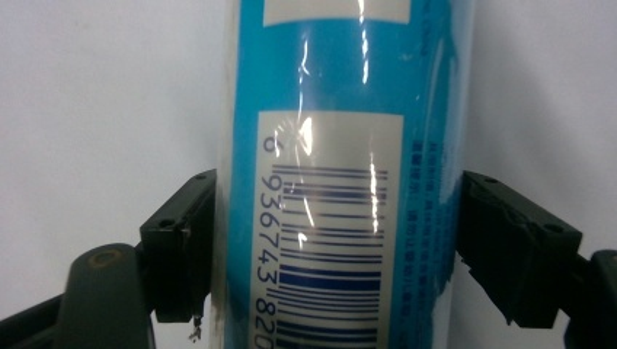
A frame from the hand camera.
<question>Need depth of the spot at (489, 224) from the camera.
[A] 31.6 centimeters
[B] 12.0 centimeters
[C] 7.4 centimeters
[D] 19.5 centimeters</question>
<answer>C</answer>
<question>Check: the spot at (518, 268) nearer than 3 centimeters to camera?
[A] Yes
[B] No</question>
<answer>B</answer>
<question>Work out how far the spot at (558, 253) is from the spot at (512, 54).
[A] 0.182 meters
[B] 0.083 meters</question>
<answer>B</answer>
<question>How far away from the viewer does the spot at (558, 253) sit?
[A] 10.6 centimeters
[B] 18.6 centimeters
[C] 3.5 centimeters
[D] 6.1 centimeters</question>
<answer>D</answer>
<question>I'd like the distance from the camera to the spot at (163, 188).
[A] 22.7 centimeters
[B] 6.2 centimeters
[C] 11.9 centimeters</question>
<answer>C</answer>
